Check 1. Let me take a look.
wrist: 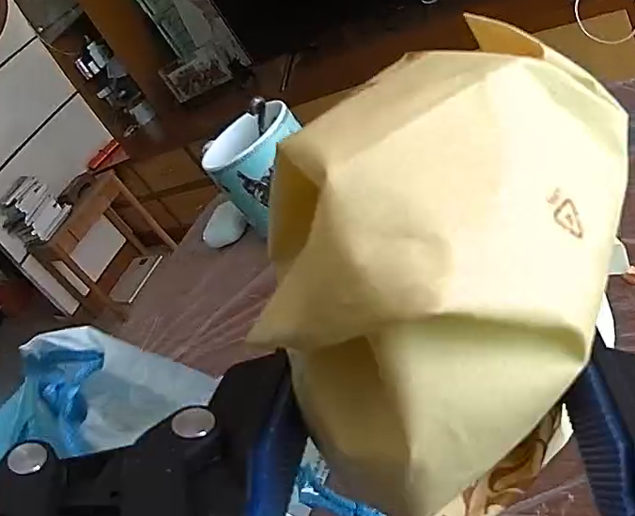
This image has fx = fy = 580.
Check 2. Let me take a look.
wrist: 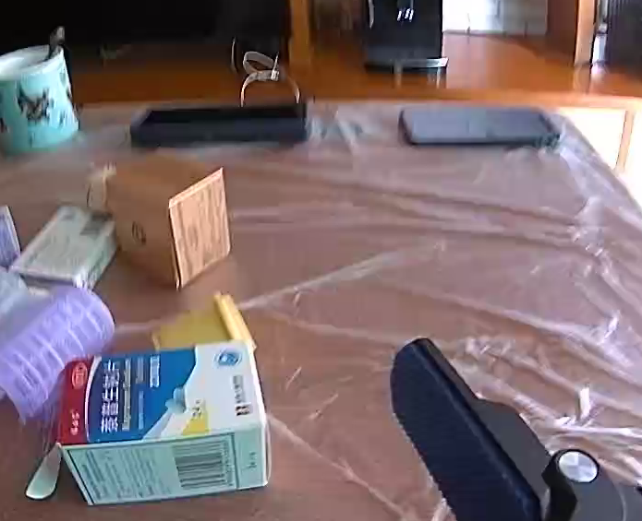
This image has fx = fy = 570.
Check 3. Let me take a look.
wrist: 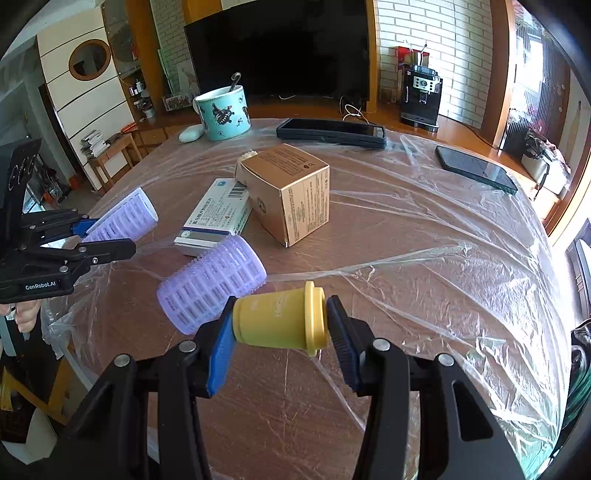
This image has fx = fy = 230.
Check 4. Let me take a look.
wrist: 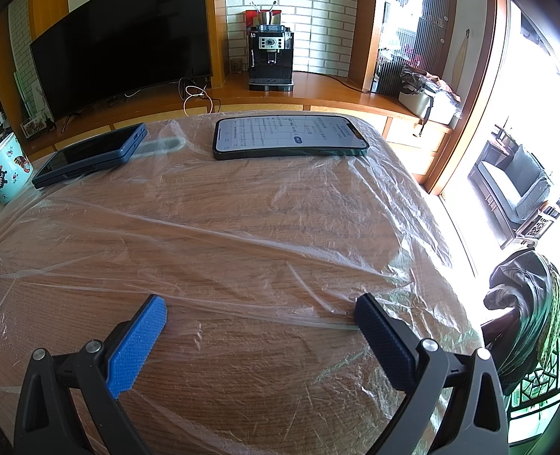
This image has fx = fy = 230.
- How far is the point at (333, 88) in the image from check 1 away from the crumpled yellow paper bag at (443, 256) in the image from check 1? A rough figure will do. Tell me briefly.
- About 152 centimeters, straight-line.
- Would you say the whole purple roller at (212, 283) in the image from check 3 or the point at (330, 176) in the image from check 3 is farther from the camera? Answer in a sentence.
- That's the point at (330, 176) in the image from check 3.
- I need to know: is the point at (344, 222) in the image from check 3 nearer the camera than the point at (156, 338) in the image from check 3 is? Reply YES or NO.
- NO
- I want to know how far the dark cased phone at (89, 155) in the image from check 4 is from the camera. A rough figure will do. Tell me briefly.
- 16 centimeters, roughly.
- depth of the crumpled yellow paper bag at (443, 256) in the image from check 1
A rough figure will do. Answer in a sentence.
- The depth is 8 centimeters.
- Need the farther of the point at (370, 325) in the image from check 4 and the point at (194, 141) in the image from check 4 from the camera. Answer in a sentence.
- The point at (194, 141) in the image from check 4 lies farther out.
